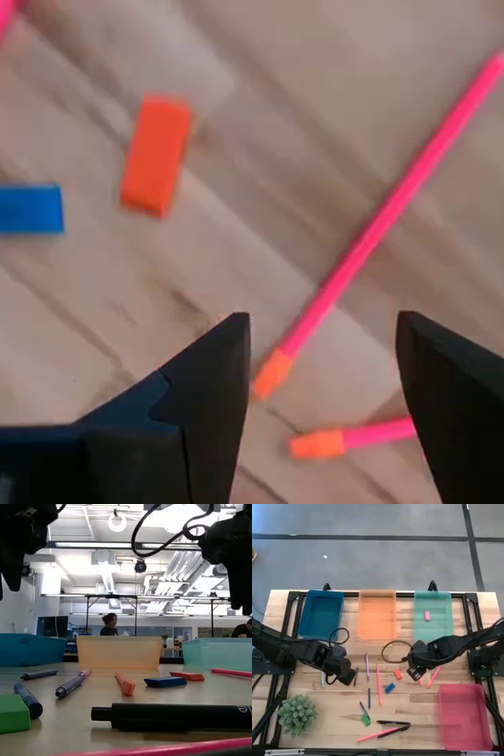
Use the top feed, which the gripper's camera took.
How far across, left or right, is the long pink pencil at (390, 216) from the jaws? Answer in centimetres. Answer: Estimate: 3.4 cm to the right.
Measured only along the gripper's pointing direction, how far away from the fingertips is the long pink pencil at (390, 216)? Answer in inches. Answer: Something like 3.7 in.
